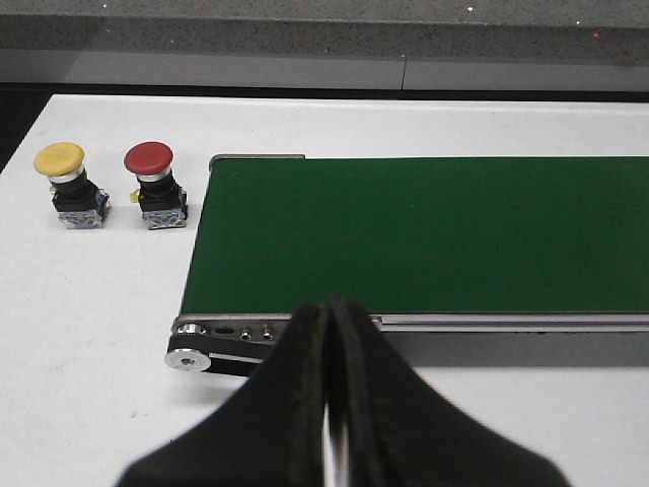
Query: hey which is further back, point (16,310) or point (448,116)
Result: point (448,116)
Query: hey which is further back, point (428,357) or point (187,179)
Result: point (187,179)
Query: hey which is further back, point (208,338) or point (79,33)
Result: point (79,33)
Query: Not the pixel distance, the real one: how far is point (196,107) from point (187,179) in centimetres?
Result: 12.0 cm
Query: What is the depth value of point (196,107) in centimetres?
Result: 57.9 cm
